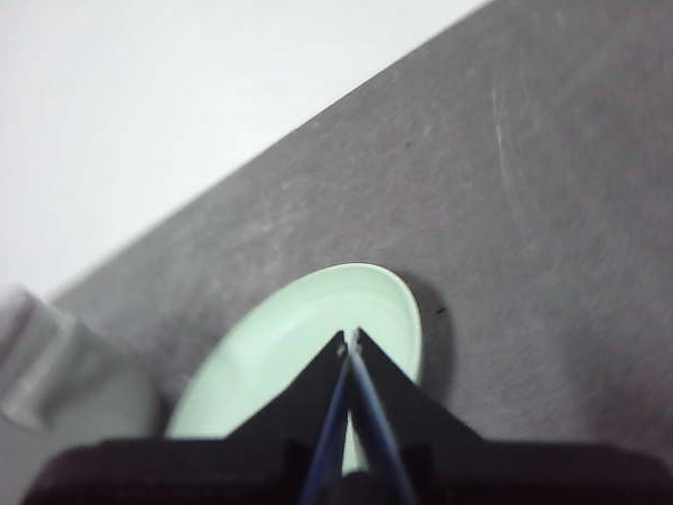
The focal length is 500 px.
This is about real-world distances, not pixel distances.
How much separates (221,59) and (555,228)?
0.590 meters

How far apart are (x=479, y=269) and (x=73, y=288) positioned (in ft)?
2.813

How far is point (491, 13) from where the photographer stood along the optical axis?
2.031ft

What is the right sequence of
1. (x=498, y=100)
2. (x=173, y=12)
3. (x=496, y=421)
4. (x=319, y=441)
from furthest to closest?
(x=173, y=12) → (x=498, y=100) → (x=496, y=421) → (x=319, y=441)

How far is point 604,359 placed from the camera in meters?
0.222

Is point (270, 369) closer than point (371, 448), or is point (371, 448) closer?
point (371, 448)

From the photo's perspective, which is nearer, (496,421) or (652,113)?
(496,421)

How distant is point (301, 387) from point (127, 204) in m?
0.864

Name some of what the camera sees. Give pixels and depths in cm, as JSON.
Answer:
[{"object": "plate", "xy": [309, 336], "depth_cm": 36.6}]

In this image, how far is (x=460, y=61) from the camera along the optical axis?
0.570m

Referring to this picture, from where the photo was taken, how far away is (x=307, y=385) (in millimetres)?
98

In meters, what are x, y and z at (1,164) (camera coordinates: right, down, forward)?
(-0.550, -0.145, 0.839)

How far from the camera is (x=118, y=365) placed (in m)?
0.371

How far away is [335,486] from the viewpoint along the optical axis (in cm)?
6.6

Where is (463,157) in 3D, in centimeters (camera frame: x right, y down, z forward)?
(10.7, -8.0, 41.7)

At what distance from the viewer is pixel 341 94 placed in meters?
0.754

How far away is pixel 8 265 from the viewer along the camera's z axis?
3.156 feet
